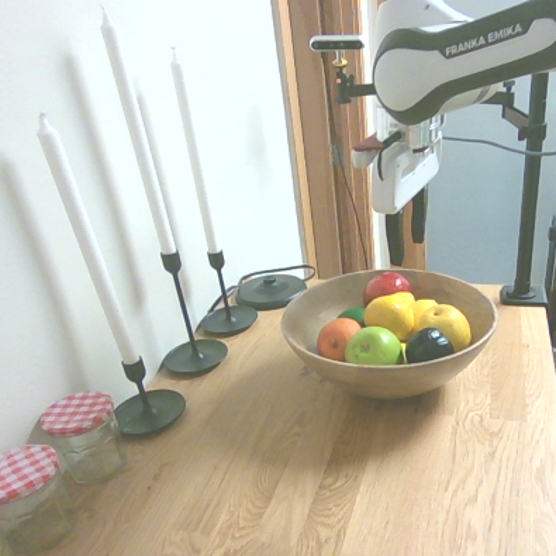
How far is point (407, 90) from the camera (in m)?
0.599
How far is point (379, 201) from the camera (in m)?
0.743
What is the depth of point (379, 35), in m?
0.700
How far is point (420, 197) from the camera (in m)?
0.868
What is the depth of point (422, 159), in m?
0.807
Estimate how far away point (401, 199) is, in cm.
75.8
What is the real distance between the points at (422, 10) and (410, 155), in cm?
17.1
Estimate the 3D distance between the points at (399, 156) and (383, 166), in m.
0.025
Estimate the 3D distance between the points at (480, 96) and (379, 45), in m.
0.151
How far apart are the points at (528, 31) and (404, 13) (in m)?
0.214
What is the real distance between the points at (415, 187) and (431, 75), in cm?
22.9
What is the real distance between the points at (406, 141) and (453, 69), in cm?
18.3
